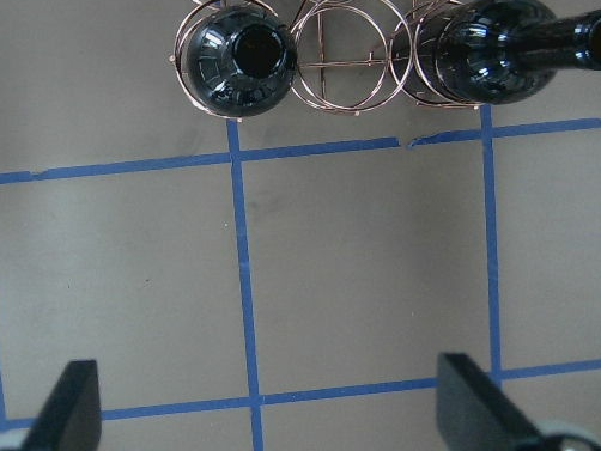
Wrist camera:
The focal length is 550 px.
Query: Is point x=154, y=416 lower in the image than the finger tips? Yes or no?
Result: Yes.
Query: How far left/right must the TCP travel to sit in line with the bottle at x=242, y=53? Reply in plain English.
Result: It comes to 0.3 cm left.
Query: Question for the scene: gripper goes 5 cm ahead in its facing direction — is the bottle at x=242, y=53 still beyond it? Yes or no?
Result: Yes.
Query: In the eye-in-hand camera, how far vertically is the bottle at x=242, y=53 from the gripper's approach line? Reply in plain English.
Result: 10.1 cm up in the wrist view.
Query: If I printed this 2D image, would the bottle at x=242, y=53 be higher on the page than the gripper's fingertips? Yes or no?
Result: Yes.
